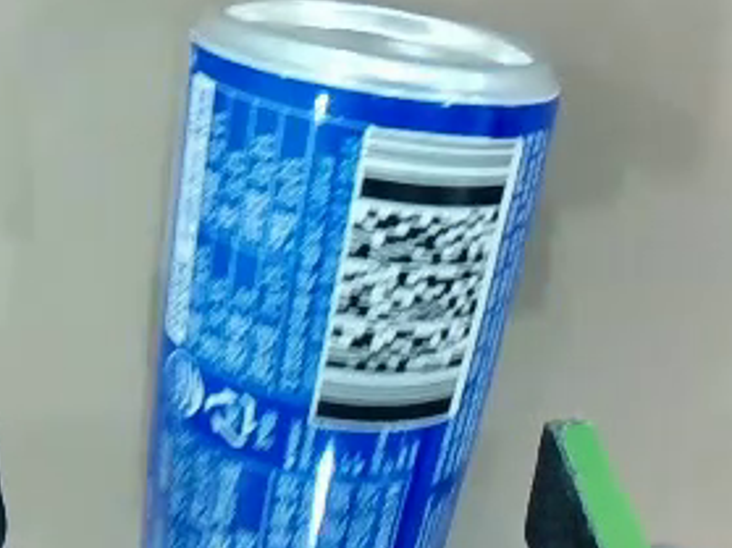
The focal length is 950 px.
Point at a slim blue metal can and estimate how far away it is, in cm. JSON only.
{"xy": [339, 439], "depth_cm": 12.6}
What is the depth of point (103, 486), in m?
0.20
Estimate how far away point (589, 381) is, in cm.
18.0
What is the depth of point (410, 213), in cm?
11.4
